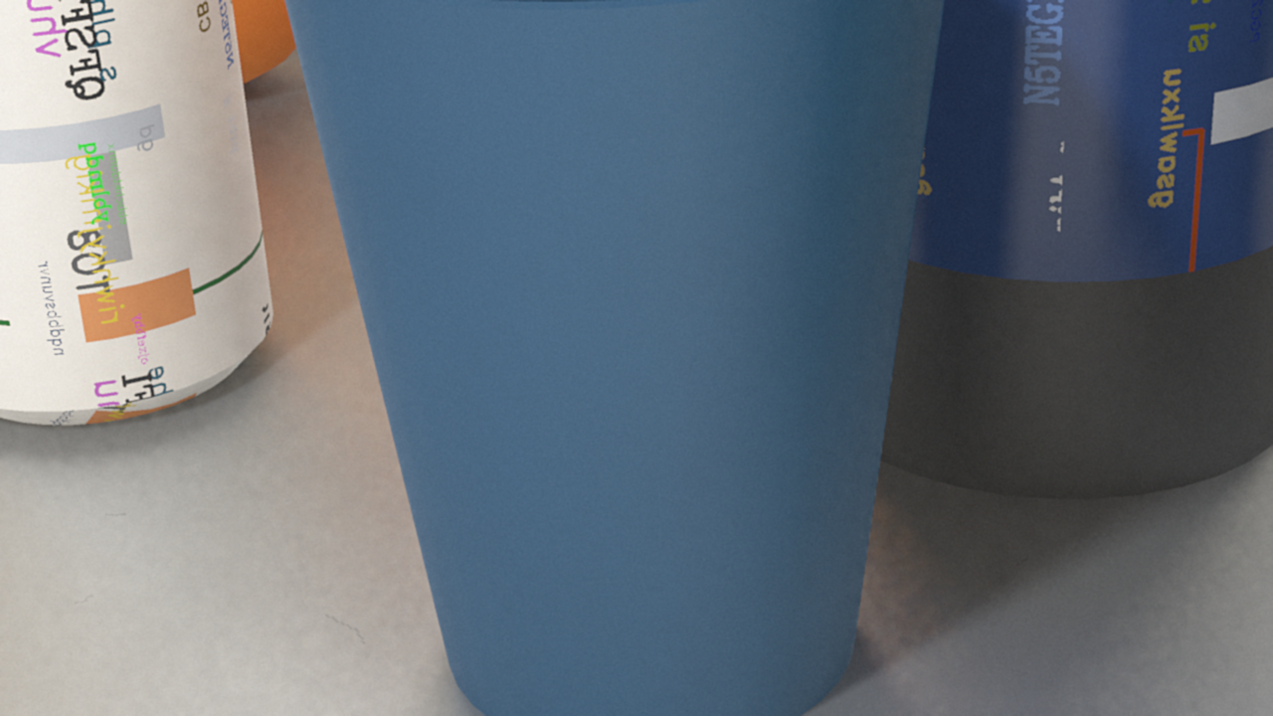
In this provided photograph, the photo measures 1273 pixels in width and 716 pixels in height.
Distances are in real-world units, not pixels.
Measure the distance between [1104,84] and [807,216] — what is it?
87 mm

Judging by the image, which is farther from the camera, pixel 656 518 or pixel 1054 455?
pixel 1054 455

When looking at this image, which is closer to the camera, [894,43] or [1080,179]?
[894,43]

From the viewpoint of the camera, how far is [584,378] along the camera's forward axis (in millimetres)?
271

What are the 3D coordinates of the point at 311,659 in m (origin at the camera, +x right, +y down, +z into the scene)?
(-0.050, 0.046, 0.331)

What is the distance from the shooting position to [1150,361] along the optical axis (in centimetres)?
35.3

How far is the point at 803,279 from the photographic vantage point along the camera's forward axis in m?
0.270

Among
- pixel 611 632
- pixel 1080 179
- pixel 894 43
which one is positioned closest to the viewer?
pixel 894 43

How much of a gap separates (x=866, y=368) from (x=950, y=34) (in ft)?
0.236

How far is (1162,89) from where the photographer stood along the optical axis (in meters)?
0.332

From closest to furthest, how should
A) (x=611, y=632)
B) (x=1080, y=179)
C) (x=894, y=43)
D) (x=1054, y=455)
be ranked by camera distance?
(x=894, y=43), (x=611, y=632), (x=1080, y=179), (x=1054, y=455)

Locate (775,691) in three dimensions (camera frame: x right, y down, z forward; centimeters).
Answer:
(2.0, 4.7, 30.5)

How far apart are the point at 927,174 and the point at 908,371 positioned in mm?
37

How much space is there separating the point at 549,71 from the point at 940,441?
0.142 metres

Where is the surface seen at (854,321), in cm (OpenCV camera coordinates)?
(2.8, -0.5, 28.1)

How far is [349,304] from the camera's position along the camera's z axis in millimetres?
449

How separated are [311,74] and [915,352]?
0.130m

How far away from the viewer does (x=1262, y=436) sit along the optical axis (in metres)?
0.373

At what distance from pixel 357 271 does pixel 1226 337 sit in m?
0.151

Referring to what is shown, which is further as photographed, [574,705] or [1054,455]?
[1054,455]

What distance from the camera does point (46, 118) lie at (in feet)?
1.225

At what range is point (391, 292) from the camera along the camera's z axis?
0.280 metres

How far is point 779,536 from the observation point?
0.952 feet
